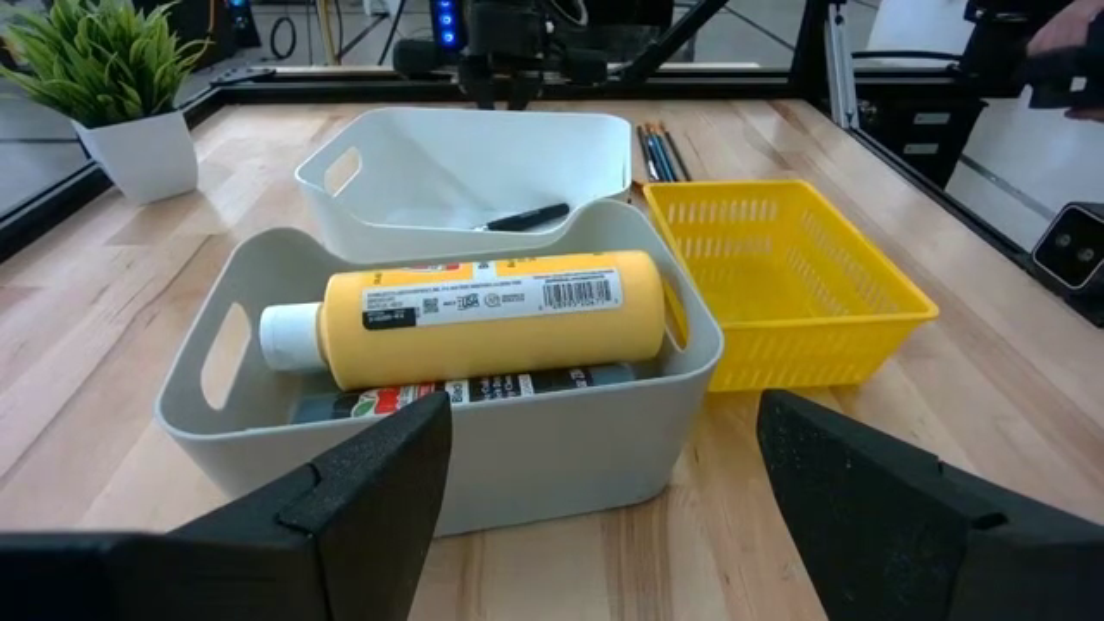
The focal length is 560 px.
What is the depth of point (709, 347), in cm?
20.9
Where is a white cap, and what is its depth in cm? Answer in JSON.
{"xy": [288, 319], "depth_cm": 22.6}
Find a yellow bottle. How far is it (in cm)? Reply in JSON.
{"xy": [461, 319], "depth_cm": 22.1}
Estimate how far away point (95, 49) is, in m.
0.40
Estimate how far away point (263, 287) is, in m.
0.26
